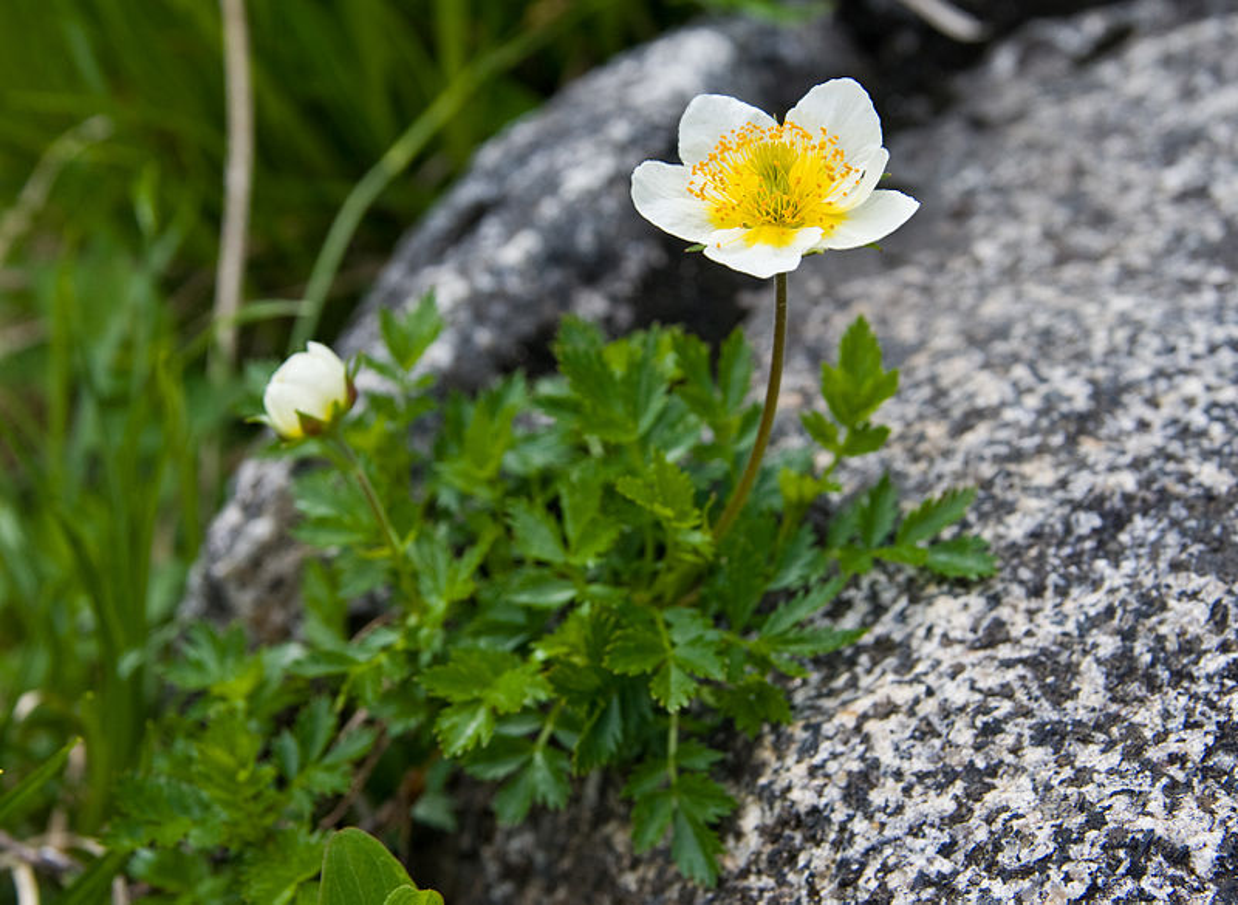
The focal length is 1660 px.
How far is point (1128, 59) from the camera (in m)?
0.280
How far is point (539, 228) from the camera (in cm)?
26.2
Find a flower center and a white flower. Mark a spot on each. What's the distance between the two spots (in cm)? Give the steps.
Flower center: pixel (774, 181), depth ≈ 18.7 cm
White flower: pixel (774, 181), depth ≈ 18.7 cm
Gap in the image plane ≈ 0.0 cm
Depth gap = 18.7 - 18.7 = 0.0 cm
Distance = sqrt(gap in the image plane^2 + depth gap^2) = sqrt(0.0^2 + 0.0^2) = 0.0 cm
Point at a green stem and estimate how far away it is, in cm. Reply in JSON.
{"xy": [766, 413], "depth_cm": 18.5}
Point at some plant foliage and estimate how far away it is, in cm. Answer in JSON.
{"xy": [534, 604], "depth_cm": 19.6}
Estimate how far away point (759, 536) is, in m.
0.198
